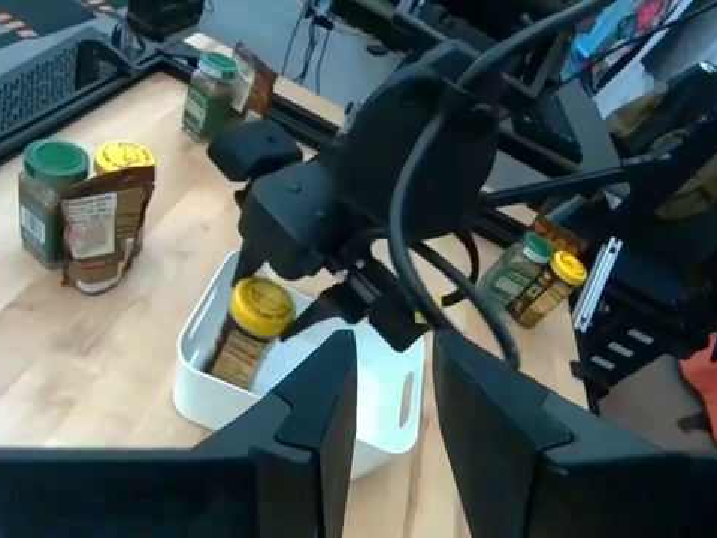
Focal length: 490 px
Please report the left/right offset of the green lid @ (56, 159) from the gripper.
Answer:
left 23.9 cm
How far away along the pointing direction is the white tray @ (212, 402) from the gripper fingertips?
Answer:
20.7 cm
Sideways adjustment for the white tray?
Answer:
left 11.1 cm
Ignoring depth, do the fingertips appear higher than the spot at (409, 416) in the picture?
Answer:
yes
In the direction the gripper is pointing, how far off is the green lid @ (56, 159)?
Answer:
28.5 cm
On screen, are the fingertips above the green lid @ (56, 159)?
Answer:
no
